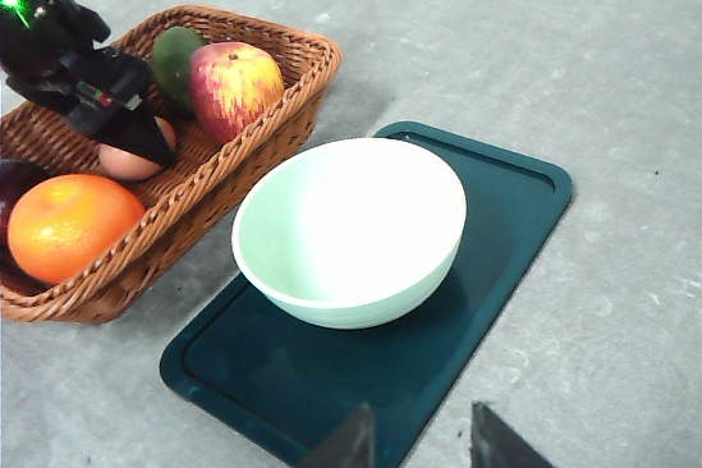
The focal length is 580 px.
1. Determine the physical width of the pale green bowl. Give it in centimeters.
13 centimetres
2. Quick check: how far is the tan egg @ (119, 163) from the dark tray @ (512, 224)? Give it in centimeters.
28 centimetres
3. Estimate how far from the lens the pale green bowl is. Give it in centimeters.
37 centimetres
